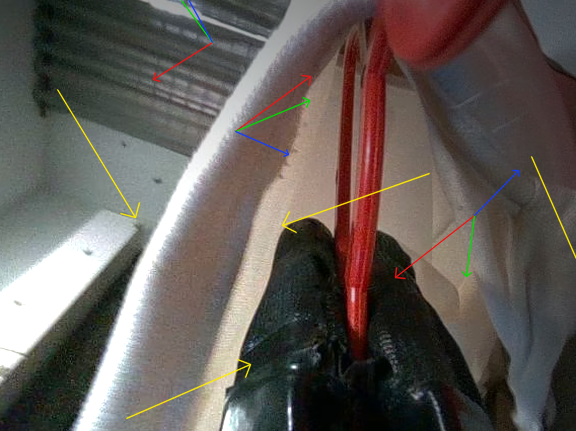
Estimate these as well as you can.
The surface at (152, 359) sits 7cm from the camera.
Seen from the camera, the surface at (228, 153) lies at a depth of 7cm.
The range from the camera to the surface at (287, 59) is 7cm.
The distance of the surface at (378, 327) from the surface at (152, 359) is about 4cm.
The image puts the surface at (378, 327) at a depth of 6cm.
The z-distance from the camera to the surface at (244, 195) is 7cm.
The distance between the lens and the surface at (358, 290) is 6cm.
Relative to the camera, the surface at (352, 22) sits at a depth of 7cm.
